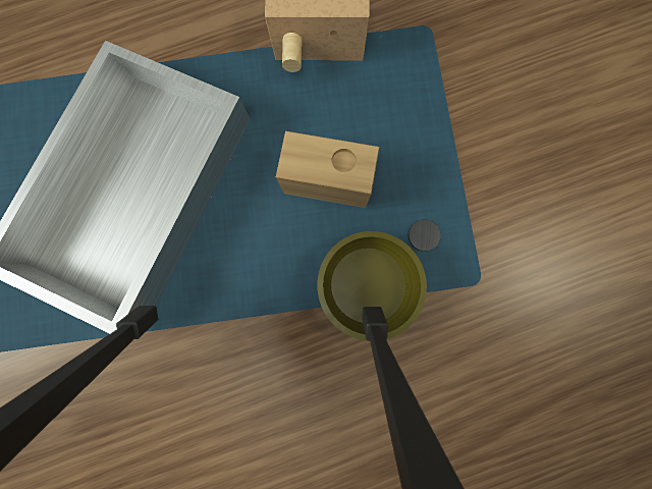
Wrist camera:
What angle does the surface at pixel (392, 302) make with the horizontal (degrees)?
0 deg.
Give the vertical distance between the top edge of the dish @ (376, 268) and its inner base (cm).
1.9 cm.
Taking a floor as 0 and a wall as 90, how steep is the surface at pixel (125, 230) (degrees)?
0 deg.
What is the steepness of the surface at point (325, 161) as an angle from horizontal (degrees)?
0 deg.
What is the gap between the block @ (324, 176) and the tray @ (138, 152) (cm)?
4.1 cm.
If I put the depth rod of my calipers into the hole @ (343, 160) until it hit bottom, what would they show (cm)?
0.4 cm.
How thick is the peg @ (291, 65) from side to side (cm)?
1.3 cm.
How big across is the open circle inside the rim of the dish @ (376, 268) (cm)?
6.1 cm.
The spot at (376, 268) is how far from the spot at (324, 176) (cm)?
7.2 cm.
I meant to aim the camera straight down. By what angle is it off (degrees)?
7 deg.
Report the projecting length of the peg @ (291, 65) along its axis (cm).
2.0 cm.
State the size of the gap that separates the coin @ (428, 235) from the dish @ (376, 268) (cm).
1.4 cm.
